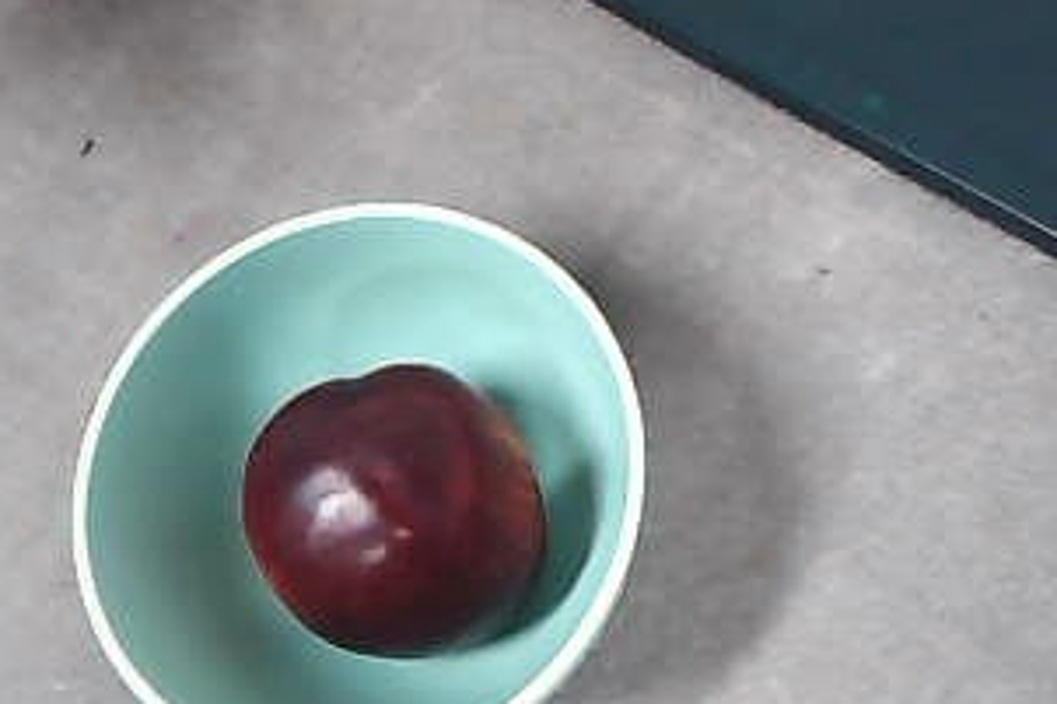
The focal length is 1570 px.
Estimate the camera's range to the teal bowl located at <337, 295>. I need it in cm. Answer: 35.5cm
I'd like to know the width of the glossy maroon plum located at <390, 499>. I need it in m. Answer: 0.059m
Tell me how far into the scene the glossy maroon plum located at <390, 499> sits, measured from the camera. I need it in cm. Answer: 30.1cm
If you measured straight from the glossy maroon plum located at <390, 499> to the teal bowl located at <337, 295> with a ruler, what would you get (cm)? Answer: 7.0cm
